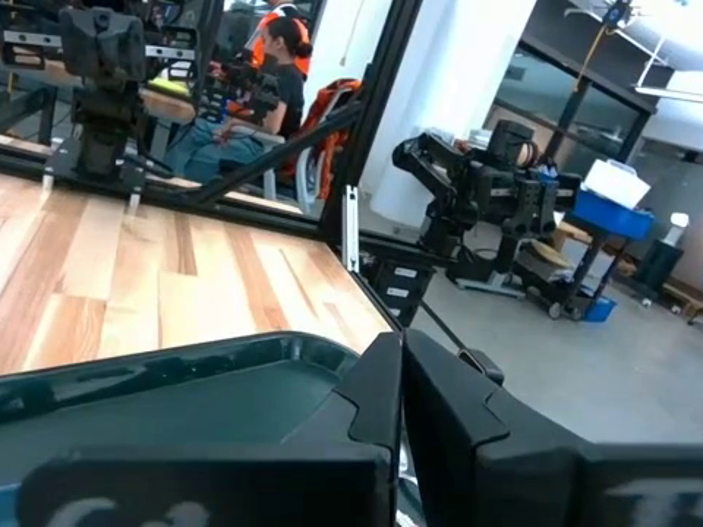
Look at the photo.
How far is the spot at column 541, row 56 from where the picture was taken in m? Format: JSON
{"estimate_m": 4.95}
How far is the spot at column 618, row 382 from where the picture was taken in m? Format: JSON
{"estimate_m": 3.15}
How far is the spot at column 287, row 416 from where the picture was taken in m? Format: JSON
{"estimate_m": 0.37}
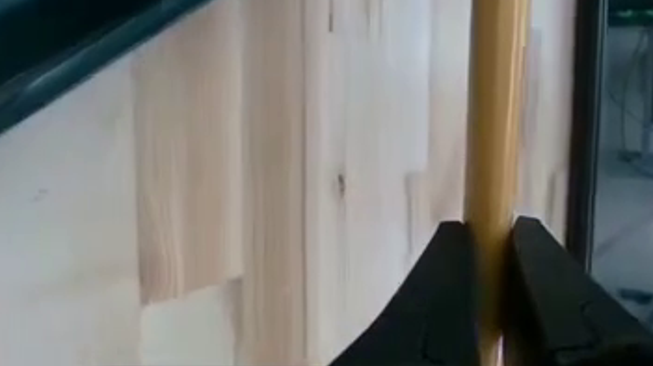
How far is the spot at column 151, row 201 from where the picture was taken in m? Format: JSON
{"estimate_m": 0.21}
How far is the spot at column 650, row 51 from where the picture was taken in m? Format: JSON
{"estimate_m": 2.67}
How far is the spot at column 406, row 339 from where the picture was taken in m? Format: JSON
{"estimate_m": 0.07}
